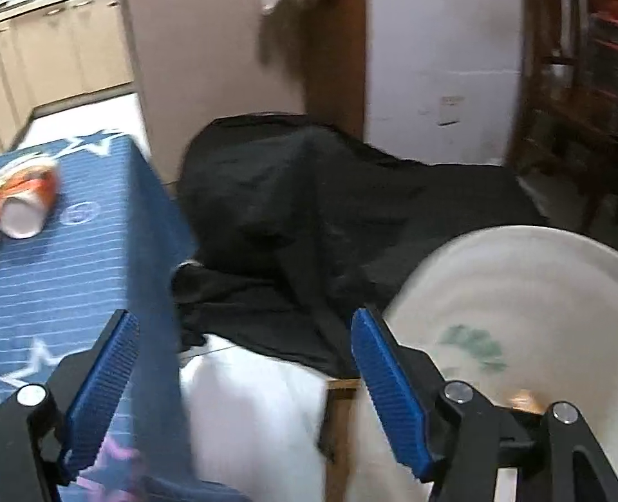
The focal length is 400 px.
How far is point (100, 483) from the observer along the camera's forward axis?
0.17 m

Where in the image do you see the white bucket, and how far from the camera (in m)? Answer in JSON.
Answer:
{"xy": [564, 309], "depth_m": 0.274}

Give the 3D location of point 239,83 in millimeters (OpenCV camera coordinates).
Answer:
(-199, -500, 1085)

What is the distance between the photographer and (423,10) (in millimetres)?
864

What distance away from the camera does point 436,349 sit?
321 mm

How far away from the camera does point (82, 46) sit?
1.91m

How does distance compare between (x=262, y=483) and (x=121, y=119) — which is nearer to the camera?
(x=262, y=483)

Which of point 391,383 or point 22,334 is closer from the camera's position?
point 391,383

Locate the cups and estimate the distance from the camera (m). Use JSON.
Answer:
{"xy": [5, 206], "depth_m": 0.303}

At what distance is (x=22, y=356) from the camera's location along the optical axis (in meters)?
0.23

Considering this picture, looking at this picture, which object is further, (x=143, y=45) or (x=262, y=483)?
(x=143, y=45)

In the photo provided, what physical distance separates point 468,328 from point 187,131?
3.401 ft

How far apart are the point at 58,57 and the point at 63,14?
0.962 ft

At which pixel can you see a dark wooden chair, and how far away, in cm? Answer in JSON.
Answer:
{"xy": [558, 65], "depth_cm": 110.0}

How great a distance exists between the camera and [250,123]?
1005 mm

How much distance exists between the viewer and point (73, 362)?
8.2 cm

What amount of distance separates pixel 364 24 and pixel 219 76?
456 millimetres

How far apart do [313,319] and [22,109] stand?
219.5 cm

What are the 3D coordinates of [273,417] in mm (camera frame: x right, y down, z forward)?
(-62, 332, 734)

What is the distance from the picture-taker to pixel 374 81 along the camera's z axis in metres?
0.94
